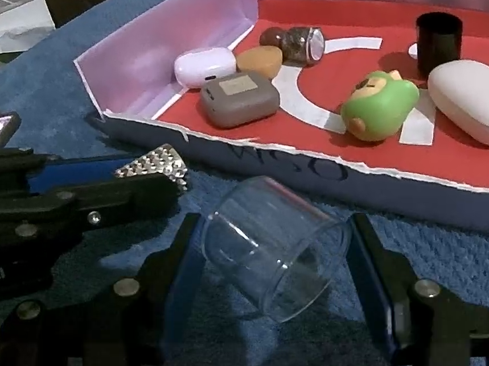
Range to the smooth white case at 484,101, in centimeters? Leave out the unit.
17.9
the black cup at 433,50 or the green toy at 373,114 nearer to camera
green toy
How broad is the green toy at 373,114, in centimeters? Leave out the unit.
3.4
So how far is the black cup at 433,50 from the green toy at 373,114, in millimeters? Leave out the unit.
88
